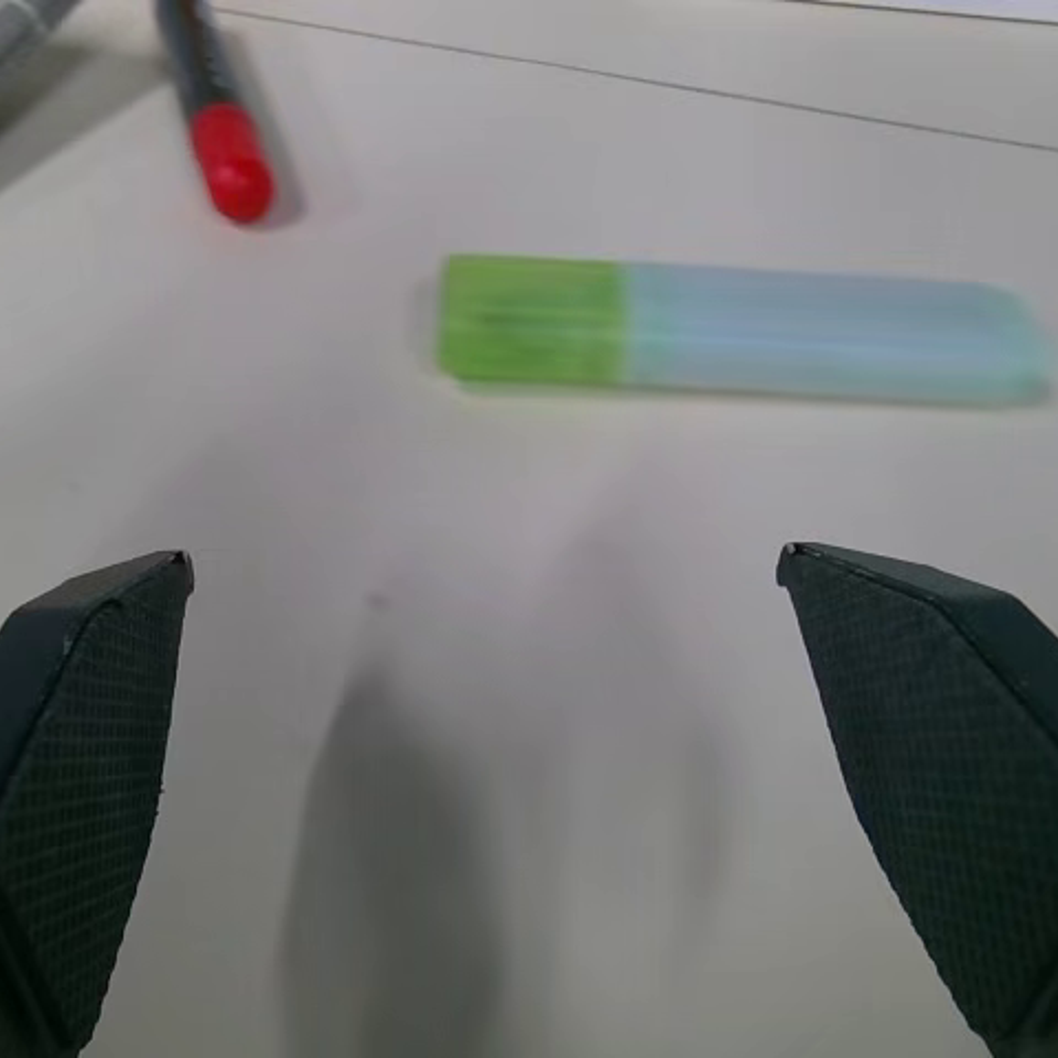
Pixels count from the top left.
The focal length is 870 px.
For a two-finger grasp, how wide is the highlighter in millimetres?

25 mm, roughly.

Tell me the distance from the viewpoint to the highlighter. [millimetres]

About 162 mm.

What size is the highlighter along its longest edge in millimetres?

119 mm or so.

Tell me the distance from the camera to the marker. [millimetres]

It's 209 mm away.

